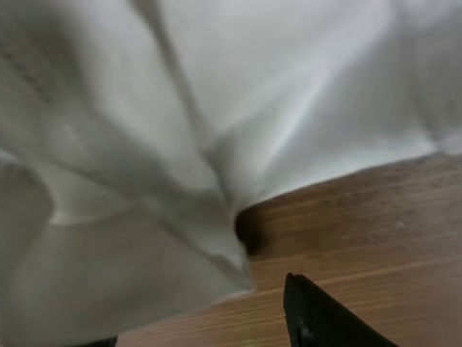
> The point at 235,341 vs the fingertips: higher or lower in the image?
In the image, the point at 235,341 appears lower than the fingertips.
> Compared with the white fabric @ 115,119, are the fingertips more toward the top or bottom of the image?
The fingertips are closer to the bottom edge than the white fabric @ 115,119.
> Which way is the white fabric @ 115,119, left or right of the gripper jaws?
Left, I think.
